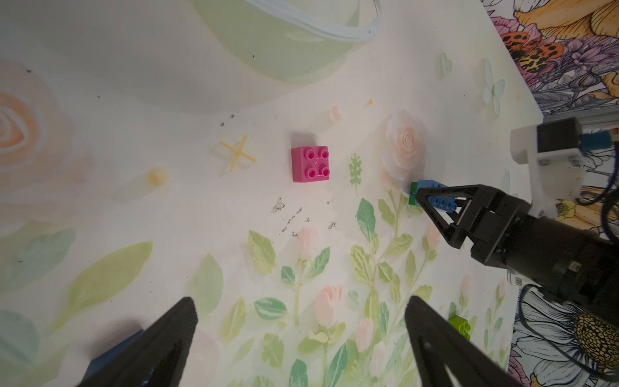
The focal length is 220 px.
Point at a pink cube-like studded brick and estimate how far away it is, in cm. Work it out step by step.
Location: (310, 164)
Endpoints: (292, 165), (328, 163)
Span in the image = sqrt((328 - 292)^2 + (165 - 163)^2) = 36 px
Actual span ≈ 3.6 cm
Distance from the camera = focal length * actual span / span in the image = 220 * 3.6 / 36 = 22.0 cm
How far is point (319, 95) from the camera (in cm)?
23.1
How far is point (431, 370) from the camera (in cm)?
8.3
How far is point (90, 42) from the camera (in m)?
0.140
